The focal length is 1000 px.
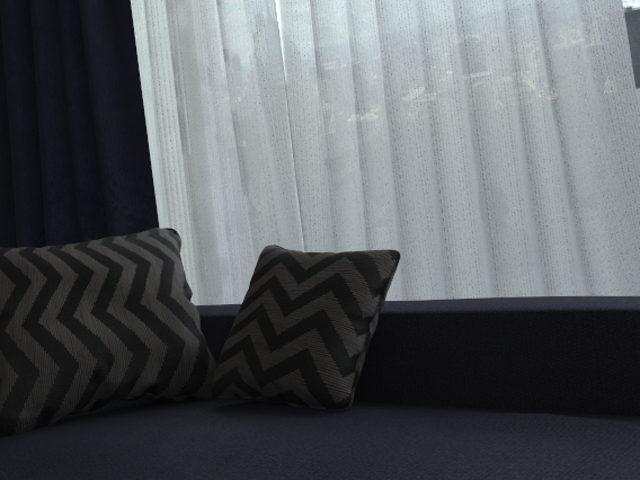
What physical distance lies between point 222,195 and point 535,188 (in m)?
1.12

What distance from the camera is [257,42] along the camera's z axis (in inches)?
128

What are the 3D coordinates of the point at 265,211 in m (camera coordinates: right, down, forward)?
(-0.18, -0.10, 3.32)

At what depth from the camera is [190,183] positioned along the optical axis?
3.44 m

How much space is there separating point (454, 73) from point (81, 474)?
1.60 m

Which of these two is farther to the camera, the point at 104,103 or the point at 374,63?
the point at 104,103

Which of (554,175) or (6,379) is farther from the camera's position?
(554,175)

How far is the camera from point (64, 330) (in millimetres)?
2390

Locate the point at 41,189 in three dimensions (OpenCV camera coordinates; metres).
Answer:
(-1.10, -0.20, 3.88)

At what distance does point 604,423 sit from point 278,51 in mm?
1740

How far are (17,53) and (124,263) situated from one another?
164 cm

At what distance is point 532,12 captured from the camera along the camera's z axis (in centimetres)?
273

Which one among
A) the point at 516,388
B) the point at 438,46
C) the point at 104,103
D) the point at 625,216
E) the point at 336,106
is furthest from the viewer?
the point at 104,103

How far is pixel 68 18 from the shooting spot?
365cm

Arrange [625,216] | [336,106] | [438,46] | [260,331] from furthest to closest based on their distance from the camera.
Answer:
[336,106] → [438,46] → [625,216] → [260,331]

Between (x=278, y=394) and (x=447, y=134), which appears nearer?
(x=278, y=394)

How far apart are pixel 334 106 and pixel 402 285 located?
0.59m

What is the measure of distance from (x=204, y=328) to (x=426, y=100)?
0.93m

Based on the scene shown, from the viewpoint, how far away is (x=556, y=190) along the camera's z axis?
2.76 metres

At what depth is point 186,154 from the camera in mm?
3431

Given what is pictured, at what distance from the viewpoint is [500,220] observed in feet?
9.24

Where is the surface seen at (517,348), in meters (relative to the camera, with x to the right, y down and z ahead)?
(0.41, 0.22, 2.14)

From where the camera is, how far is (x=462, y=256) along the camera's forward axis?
2.93m
